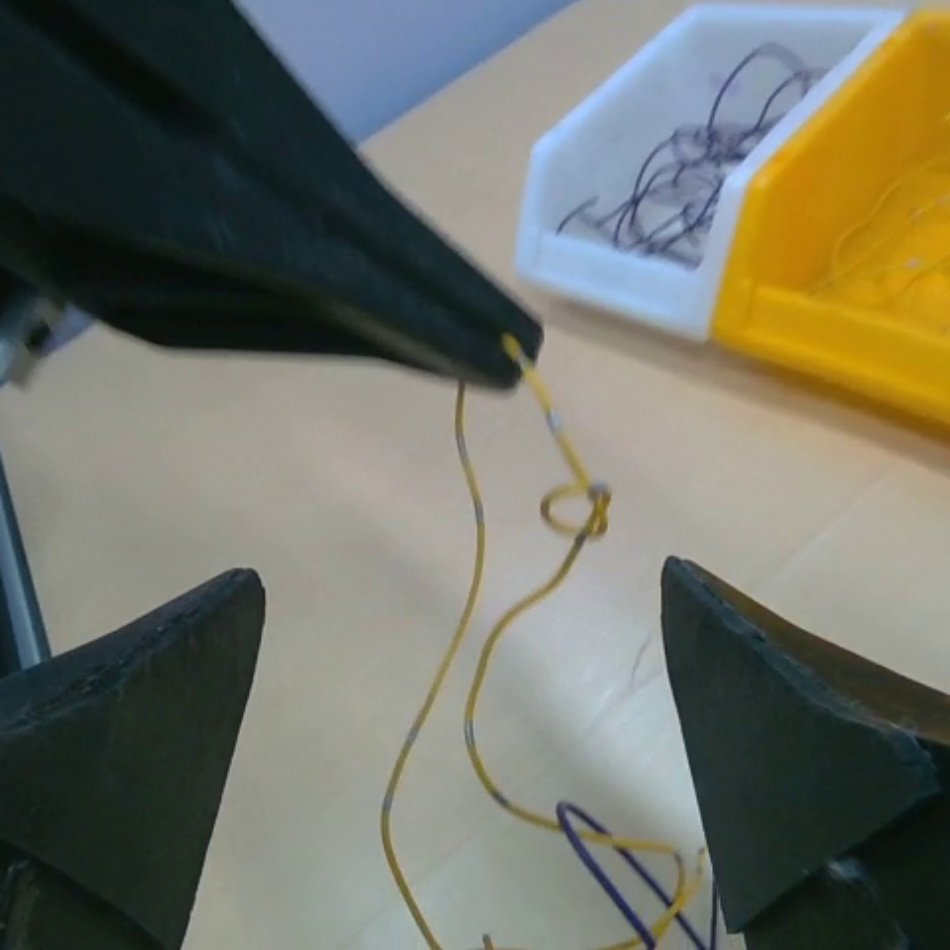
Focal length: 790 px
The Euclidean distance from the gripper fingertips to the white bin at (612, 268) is 25.5 centimeters.
